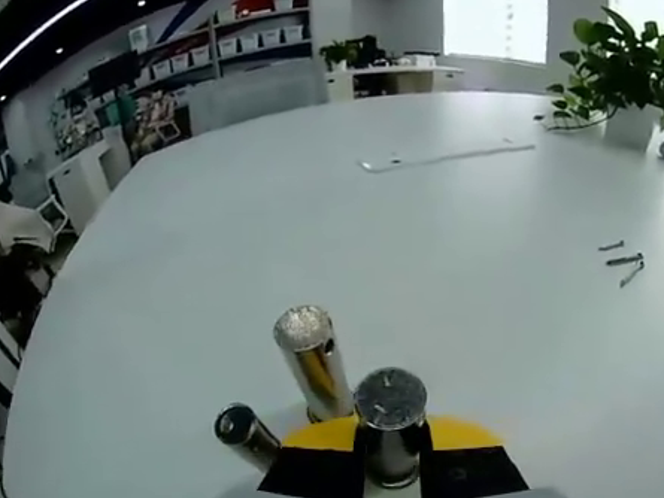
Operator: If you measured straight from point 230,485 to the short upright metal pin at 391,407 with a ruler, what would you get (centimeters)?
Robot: around 9.5 cm
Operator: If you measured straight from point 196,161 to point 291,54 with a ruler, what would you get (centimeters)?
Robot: around 474.7 cm
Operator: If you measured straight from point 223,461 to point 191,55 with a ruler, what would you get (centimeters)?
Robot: around 532.8 cm
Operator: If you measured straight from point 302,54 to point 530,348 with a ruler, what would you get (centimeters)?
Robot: around 527.5 cm
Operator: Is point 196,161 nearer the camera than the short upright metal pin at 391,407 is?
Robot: no
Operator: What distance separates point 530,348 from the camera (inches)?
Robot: around 5.6 in
